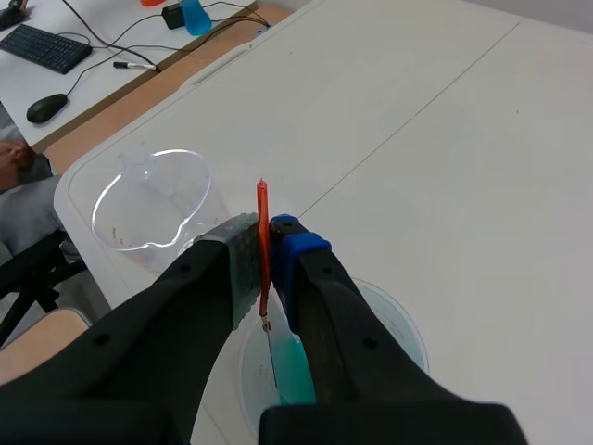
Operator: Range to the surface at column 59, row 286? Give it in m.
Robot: 1.501 m
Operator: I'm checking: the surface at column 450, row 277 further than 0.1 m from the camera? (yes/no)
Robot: yes
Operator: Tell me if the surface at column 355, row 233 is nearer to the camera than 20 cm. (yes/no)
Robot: no
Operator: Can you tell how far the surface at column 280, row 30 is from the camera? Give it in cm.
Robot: 50.9 cm
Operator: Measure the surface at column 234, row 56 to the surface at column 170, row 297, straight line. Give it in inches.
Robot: 19.7 in
